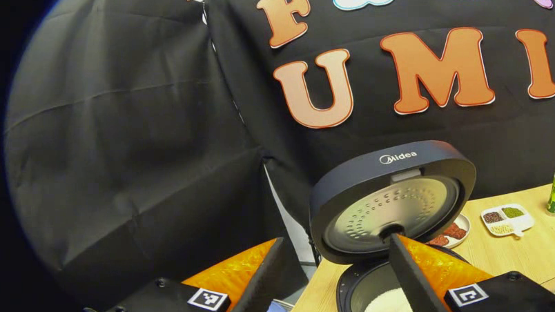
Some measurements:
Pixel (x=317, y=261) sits 1215mm from the camera.
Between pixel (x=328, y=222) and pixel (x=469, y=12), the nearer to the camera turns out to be pixel (x=328, y=222).
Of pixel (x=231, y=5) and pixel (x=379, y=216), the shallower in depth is pixel (x=379, y=216).
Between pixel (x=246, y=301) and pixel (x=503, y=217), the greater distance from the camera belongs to pixel (x=503, y=217).
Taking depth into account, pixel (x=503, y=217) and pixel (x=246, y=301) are 742mm apart.
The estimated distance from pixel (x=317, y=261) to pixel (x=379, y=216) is 1148mm.
